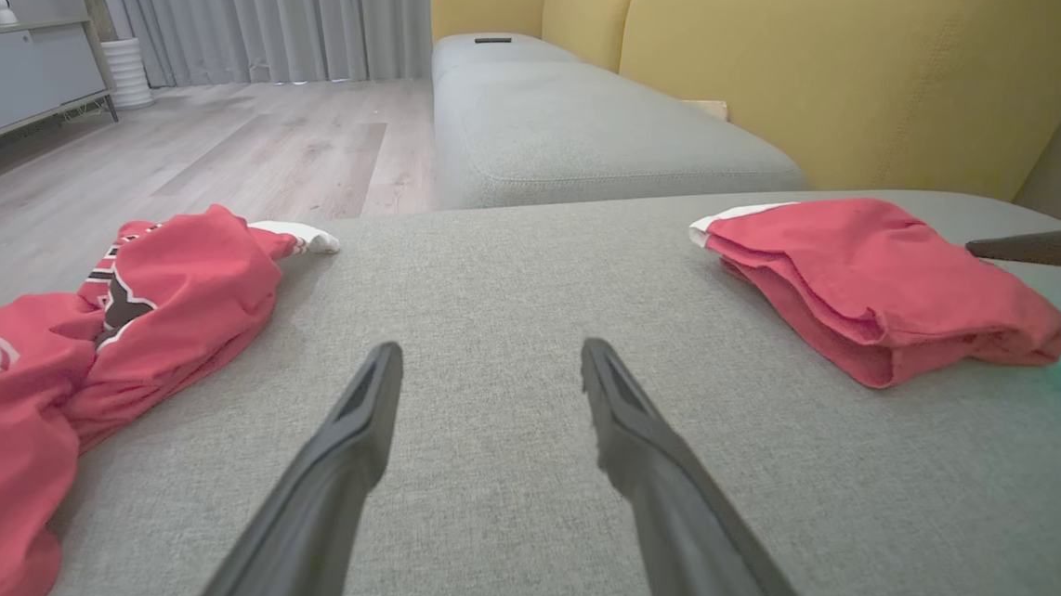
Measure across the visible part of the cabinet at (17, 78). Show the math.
Actual span ≈ 33.0 cm
Edge pixels: (4, 33), (30, 117)
Span in pixels = √((30 − 4)² + (117 − 33)²) = 88 px
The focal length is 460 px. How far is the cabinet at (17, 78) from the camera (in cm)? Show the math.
Depth = focal length × actual span ÷ span in pixels = 460 × 33.0 ÷ 88 = 172.5 cm
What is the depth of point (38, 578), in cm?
16.2
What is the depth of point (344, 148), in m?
1.956
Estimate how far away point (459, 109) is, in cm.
100.5
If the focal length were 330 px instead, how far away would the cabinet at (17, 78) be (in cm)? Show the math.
Depth = focal length × actual span ÷ span in pixels = 330 × 33.0 ÷ 88 = 123.8 cm
